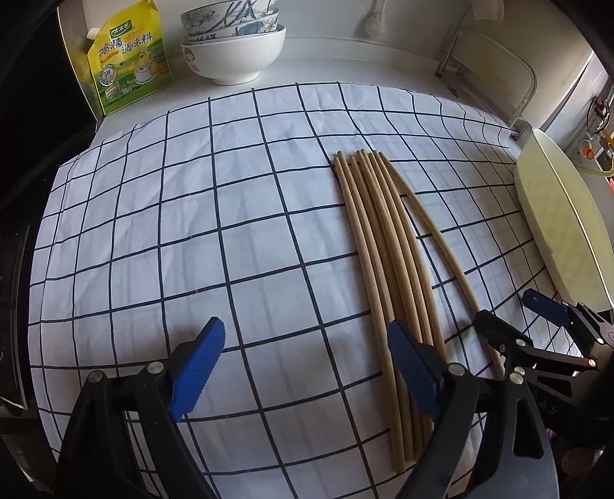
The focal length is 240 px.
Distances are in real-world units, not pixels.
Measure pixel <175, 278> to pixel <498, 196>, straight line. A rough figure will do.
roughly 13 inches

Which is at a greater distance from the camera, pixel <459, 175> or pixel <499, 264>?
pixel <459, 175>

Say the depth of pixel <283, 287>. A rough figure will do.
roughly 6 inches

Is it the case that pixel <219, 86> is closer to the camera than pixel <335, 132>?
nope

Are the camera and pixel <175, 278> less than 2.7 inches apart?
nope

